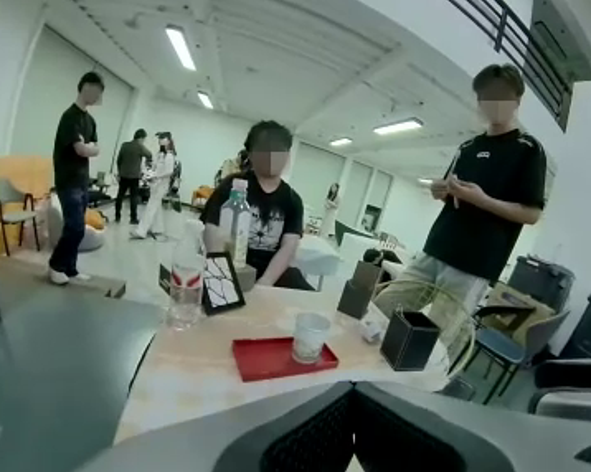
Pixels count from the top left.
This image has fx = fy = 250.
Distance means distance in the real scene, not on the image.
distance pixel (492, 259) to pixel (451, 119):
128.4 in
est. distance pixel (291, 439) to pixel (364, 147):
231.1 in
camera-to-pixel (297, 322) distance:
18.2 in
